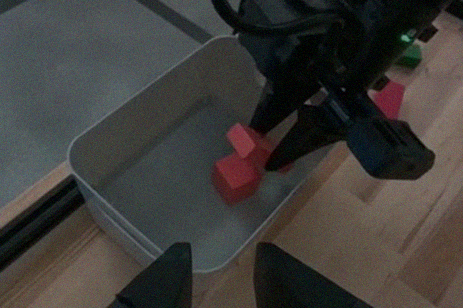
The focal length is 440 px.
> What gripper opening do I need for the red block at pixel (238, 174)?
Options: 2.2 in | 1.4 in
1.4 in
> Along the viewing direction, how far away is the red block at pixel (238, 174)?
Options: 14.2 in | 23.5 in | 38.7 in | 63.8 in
14.2 in
